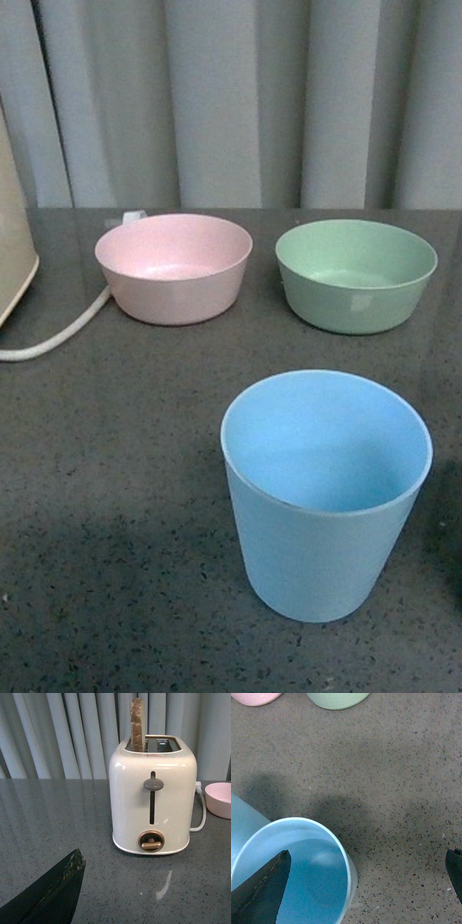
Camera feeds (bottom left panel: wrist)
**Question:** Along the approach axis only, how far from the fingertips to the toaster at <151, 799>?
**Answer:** 14.7 cm

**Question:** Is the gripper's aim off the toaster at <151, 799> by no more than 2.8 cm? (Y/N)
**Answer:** N

